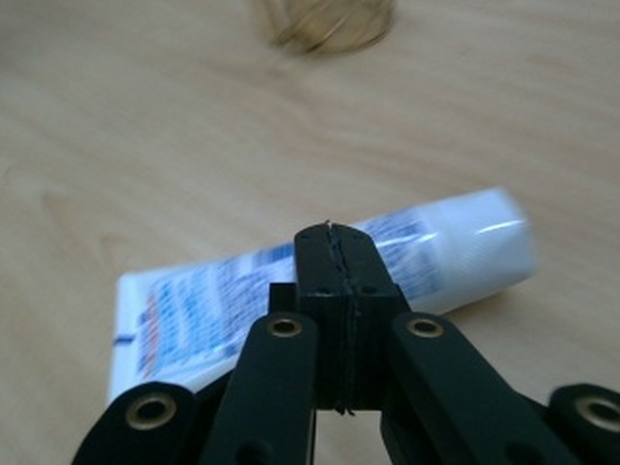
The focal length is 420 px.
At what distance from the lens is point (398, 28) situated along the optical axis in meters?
0.279

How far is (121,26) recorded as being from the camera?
1.083 feet

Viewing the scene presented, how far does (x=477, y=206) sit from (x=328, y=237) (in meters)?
0.071

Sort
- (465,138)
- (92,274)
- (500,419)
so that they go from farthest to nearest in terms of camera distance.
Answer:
(465,138), (92,274), (500,419)

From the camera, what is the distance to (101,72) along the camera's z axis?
29.3 centimetres

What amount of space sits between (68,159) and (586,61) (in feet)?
0.985

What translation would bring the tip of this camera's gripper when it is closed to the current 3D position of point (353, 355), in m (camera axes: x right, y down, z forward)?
(0.003, 0.016, -0.036)

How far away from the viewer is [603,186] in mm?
188

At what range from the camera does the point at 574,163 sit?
7.75 inches

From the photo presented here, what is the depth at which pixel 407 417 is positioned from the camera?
68 mm

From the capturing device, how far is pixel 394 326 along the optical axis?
71mm

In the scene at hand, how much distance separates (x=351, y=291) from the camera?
0.079 meters

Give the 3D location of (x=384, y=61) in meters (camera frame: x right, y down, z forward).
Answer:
(0.045, -0.105, 0.259)

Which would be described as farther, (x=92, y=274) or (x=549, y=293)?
(x=92, y=274)

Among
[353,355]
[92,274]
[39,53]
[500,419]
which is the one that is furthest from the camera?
[39,53]

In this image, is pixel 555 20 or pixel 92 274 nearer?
pixel 92 274

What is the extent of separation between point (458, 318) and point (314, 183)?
92 millimetres

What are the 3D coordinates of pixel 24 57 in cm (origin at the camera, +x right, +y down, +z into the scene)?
(-22.7, -13.9, 32.3)

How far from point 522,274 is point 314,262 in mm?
96

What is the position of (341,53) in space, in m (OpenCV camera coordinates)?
(0.020, -0.115, 0.269)

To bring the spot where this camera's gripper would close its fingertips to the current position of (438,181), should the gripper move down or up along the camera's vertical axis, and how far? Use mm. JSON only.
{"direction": "up", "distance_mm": 31}

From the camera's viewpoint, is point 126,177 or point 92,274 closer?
point 92,274

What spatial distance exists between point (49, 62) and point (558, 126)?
346 mm

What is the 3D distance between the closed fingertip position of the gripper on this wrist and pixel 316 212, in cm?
8.7

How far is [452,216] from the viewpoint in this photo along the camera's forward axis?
0.484 ft

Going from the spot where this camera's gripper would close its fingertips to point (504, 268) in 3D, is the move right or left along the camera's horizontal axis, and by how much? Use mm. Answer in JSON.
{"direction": "right", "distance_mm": 62}

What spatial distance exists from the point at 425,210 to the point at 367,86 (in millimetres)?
124
